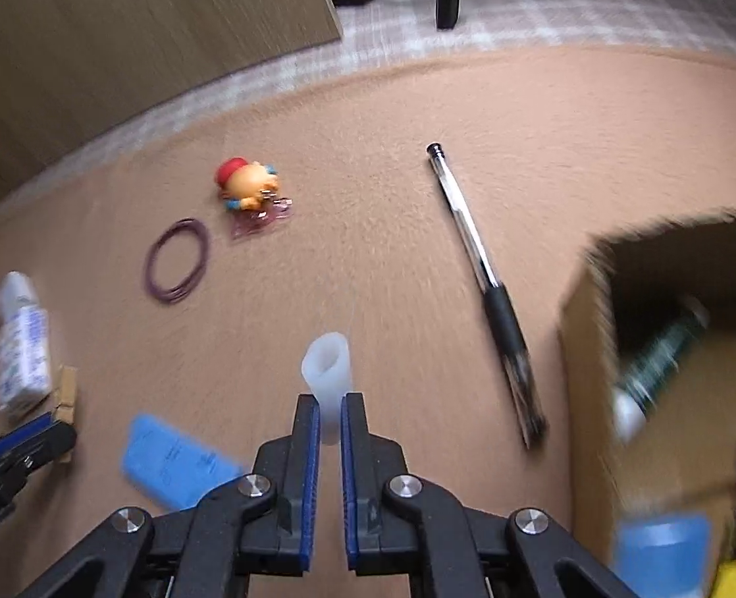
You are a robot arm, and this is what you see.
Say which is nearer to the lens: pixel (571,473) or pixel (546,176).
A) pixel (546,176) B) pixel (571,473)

B

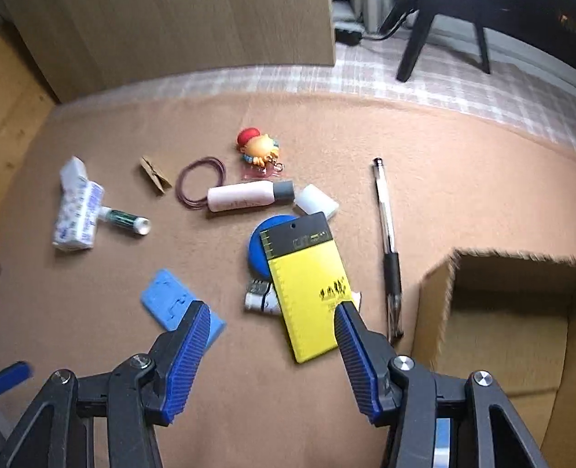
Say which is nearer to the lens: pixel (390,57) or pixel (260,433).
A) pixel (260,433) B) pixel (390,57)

A

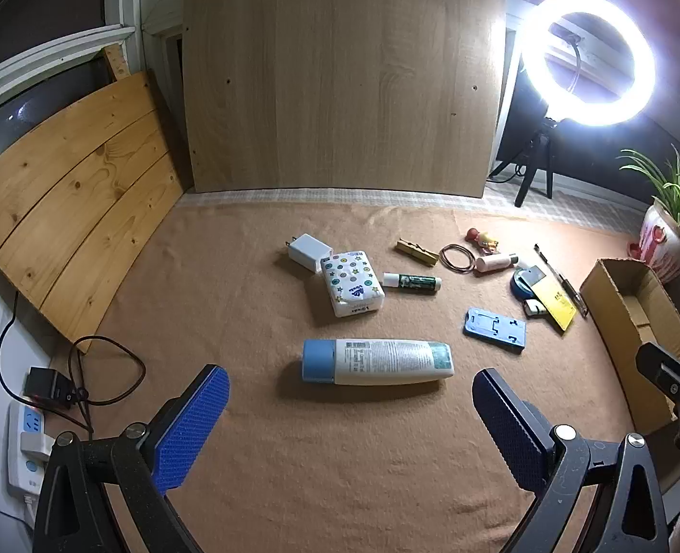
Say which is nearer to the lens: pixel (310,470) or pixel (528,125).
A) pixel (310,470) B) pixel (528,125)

A

